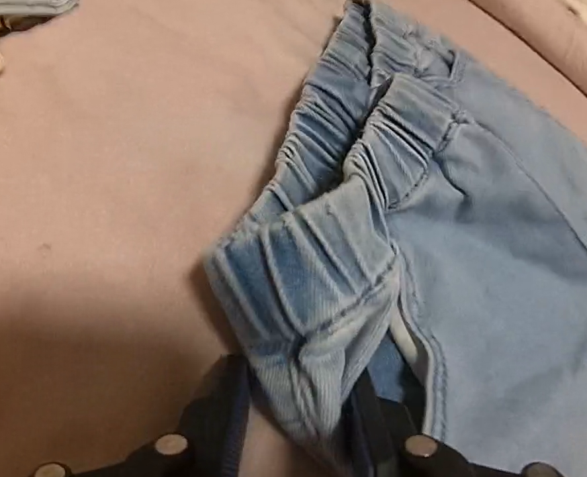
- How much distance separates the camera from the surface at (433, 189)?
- 0.161 metres
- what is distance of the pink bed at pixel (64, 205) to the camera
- 0.120 metres
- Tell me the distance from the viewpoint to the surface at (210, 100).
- 0.162 metres
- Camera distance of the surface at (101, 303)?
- 0.109 metres
